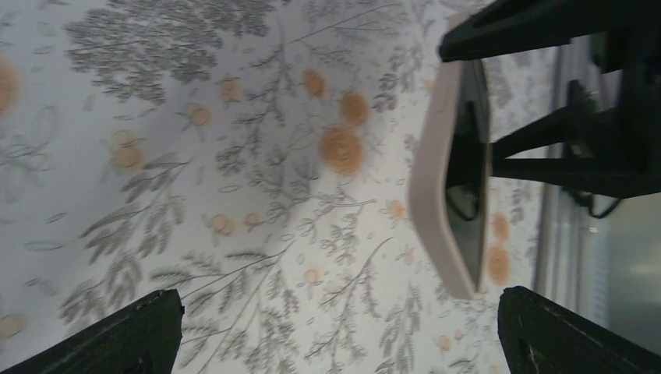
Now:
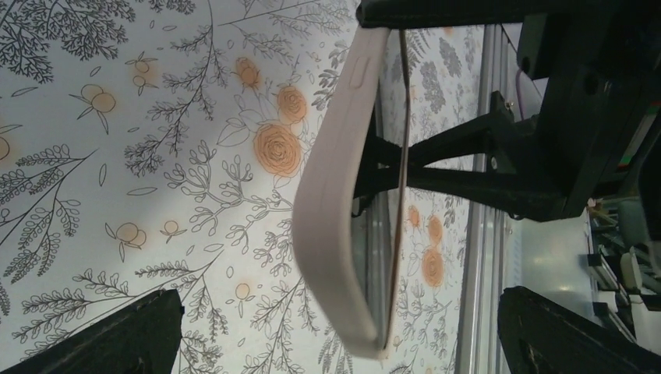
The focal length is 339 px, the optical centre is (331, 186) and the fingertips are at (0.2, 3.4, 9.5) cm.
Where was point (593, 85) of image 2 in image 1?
[651, 77]
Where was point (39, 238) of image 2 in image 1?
[158, 225]
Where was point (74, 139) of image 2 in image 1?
[180, 148]
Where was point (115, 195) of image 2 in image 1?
[209, 192]
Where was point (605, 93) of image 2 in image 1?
[658, 84]
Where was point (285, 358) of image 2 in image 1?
[349, 339]
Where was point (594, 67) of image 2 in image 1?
[649, 63]
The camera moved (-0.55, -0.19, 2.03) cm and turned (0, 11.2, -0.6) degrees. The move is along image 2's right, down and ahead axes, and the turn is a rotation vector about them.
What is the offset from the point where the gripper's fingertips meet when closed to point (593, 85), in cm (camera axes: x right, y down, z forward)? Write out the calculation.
Match in image 1: (651, 77)
Lens distortion: small
Without the rotation = (651, 77) rotated by (0, -11.2, 0.6) degrees = (545, 95)
Disparity in x = 545 - 593 = -48 px
Pixels from centre = 545 - 331 = 214 px
Depth = (focal length × move right - pixels from centre × move ahead) / disparity = (339 × (-0.55) - 214 × 2.03) / (-48) = (-186.45 - 434.42) / (-48) = -620.87 / (-48) = 12.9 cm
Right of the camera = (x - centre x) × depth / focal length = (593 - 331) × 12.9 / 339 = 10.0 cm
Down from the camera = (y - centre y) × depth / focal length = (85 - 186) × 12.9 / 339 = -3.8 cm
From the fingertips = (right, down, depth) - fingertips = (10.0, -3.8, 12.9) - (0.2, 3.4, 9.5) = (9.8, -7.2, 3.4) cm
Would closing now pinch that exact spot? no
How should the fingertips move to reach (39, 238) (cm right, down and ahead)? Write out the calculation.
Match in image 1: (158, 225)
Lens distortion: small
Without the rotation = (158, 225) rotated by (0, -11.2, 0.6) degrees = (63, 228)
Disparity in x = 63 - 39 = 24 px
Pixels from centre = 63 - 331 = -268 px
Depth = (focal length × move right - pixels from centre × move ahead) / disparity = (339 × (-0.55) - (-268) × 2.03) / 24 = (-186.45 - (-544.04)) / 24 = 357.59 / 24 = 14.9 cm
Right of the camera ≈ -13.1 cm
Down from the camera ≈ 2.3 cm
From the fingertips = (right, down, depth) - fingertips = (-13.1, 2.3, 14.9) - (0.2, 3.4, 9.5) = (-13.3, -1.1, 5.4) cm
Would closing now pinch that exact spot? no
